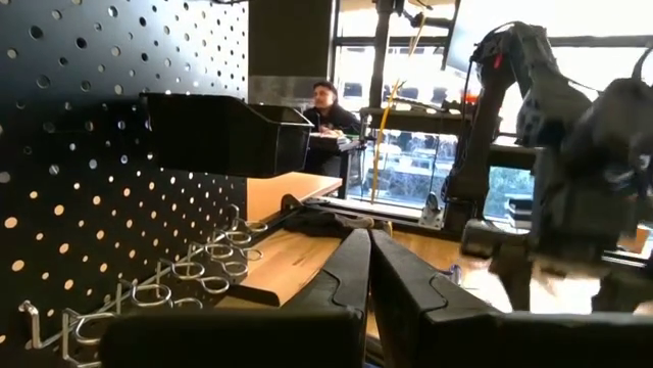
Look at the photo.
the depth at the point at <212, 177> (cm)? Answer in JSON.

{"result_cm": 36}

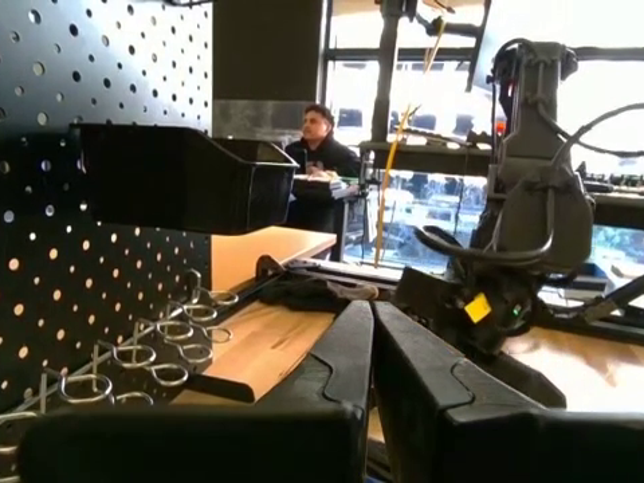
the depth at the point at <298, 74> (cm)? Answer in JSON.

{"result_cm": 352}

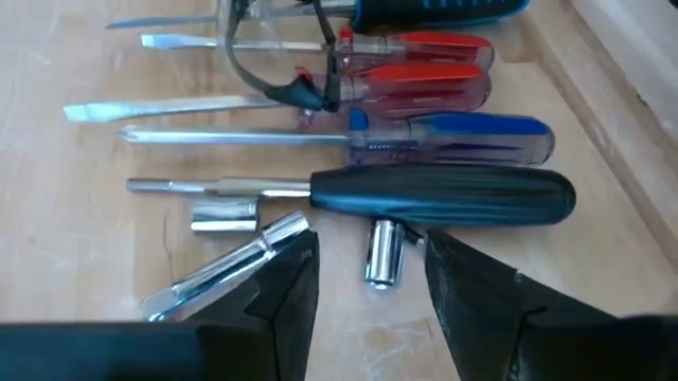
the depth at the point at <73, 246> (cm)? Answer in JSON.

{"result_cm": 14}

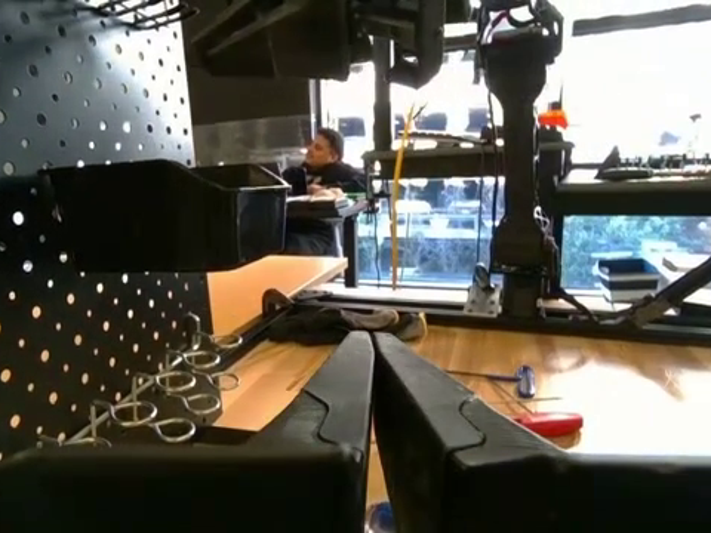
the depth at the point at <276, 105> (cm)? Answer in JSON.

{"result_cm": 352}

